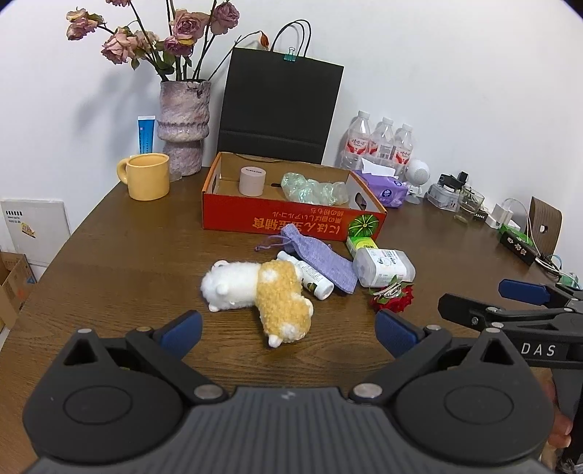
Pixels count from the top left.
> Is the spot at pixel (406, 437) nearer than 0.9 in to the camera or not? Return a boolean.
false
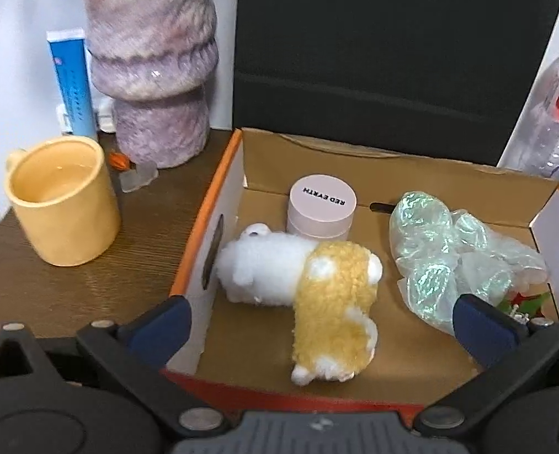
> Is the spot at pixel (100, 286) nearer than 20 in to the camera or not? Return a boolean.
true
